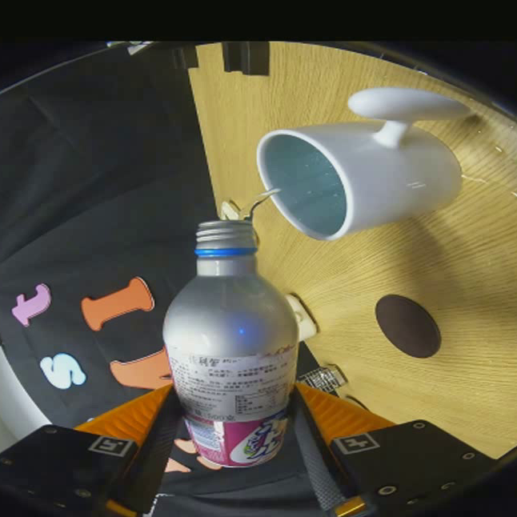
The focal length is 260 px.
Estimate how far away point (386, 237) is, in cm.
15.5
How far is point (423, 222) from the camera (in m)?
0.114
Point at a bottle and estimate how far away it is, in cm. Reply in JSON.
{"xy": [229, 323], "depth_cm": 9.8}
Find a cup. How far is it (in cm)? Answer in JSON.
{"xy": [364, 175], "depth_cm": 6.6}
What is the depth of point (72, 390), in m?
0.743
